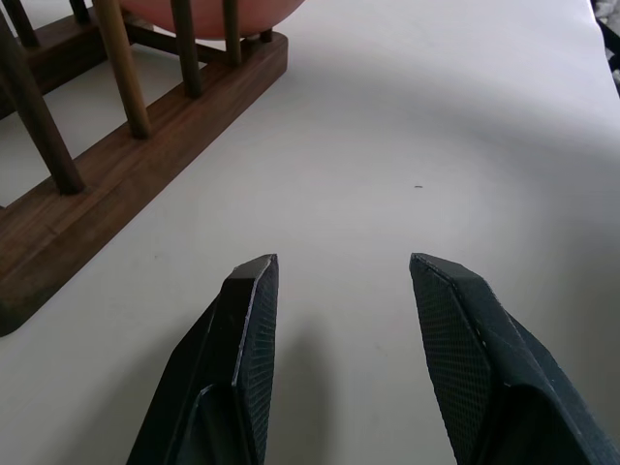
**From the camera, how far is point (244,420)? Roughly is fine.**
Its depth is about 0.06 m.

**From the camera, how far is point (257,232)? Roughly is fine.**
Its depth is about 0.16 m.

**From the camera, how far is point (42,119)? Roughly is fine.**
Its depth is about 0.12 m.

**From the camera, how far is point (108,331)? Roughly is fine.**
Its depth is about 0.13 m.

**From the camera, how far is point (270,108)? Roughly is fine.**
Its depth is about 0.22 m.

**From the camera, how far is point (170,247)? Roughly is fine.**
Its depth is about 0.15 m.

